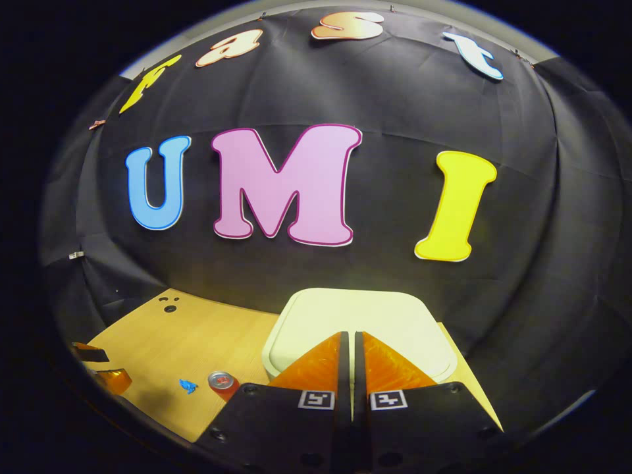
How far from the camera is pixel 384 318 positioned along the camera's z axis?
0.818 feet

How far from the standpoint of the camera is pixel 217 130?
1.344 feet

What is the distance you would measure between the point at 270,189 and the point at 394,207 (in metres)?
0.276

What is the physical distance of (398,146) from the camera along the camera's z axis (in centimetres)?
37.8

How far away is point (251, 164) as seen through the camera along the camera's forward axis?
0.434m

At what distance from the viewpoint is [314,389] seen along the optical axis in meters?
0.073

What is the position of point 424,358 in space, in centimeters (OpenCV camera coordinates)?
(10.7, 14.4, 16.2)

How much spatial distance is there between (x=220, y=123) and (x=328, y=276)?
52.0 cm

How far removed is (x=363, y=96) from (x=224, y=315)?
837 mm

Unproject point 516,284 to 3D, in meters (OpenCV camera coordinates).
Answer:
(0.614, 0.168, 0.412)

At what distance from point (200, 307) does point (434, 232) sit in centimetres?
83.5

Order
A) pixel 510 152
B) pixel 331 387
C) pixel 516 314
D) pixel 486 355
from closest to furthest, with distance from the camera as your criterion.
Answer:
pixel 331 387 → pixel 510 152 → pixel 516 314 → pixel 486 355

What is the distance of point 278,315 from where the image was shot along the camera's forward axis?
69.1 cm

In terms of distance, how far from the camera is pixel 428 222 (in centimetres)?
42.7

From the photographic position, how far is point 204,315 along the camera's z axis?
0.638 metres

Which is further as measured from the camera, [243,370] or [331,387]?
[243,370]

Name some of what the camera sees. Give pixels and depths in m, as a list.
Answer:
- bin lid (359, 320): 0.251 m
